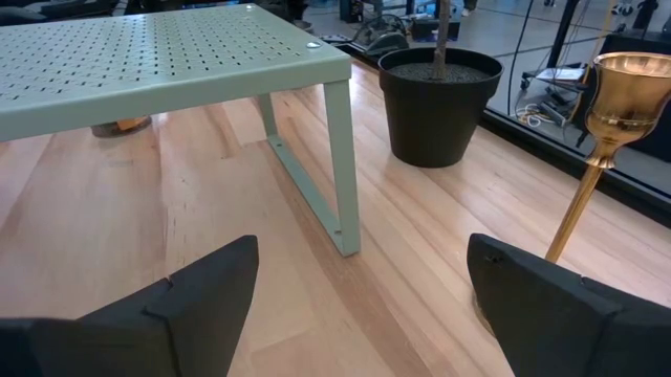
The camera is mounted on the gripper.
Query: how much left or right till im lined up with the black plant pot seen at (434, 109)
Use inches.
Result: Right by 3.2 inches
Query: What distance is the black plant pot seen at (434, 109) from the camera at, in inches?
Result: Roughly 12.2 inches
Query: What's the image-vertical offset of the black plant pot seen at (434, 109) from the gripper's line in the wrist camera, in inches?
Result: Up by 0.7 inches
